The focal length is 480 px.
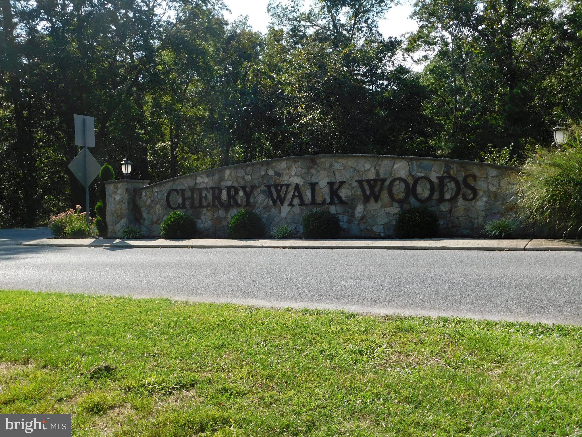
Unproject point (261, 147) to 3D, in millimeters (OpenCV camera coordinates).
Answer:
(-1931, -4586, 31141)

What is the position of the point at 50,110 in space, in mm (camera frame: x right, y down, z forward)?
(-15611, -7025, 31406)

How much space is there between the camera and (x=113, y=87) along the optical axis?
106ft

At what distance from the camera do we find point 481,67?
26875mm

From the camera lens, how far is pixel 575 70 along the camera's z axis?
24.6 metres

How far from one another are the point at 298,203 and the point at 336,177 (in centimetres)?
170

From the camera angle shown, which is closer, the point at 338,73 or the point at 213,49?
the point at 338,73

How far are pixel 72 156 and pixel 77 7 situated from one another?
9.45 meters

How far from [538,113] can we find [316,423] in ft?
85.6

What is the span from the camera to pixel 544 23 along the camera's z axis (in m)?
24.6

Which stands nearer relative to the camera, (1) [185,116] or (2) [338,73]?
(2) [338,73]

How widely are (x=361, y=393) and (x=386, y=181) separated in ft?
43.7

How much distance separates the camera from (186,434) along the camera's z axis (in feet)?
9.33

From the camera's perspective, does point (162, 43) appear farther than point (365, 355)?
Yes

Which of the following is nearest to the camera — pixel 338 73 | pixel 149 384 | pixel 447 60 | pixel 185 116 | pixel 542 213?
pixel 149 384

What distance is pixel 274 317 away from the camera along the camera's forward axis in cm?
525

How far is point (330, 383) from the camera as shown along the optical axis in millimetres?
3467

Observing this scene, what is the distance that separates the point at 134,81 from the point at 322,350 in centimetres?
3262

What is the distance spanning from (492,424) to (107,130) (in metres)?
34.5

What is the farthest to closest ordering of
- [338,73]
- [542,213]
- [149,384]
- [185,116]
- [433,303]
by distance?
1. [185,116]
2. [338,73]
3. [542,213]
4. [433,303]
5. [149,384]

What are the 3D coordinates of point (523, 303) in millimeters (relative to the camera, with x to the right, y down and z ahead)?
(2857, 1040, 5945)

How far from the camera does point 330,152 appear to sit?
24297 millimetres

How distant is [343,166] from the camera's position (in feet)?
55.2
